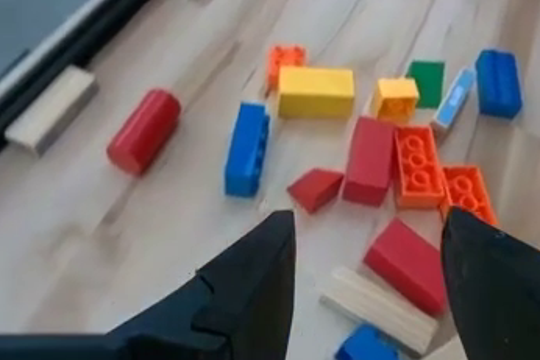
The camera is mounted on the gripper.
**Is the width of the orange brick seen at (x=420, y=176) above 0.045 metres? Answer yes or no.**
No

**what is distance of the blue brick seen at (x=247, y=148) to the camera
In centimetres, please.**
It's about 36.4 centimetres away.

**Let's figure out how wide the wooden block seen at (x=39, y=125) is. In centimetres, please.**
My estimate is 3.1 centimetres.

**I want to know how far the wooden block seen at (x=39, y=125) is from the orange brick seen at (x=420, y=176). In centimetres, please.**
It's about 28.6 centimetres.

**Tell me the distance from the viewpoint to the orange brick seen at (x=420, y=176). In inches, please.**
Looks like 15.2 inches.

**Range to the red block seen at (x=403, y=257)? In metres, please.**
Close to 0.336 metres.

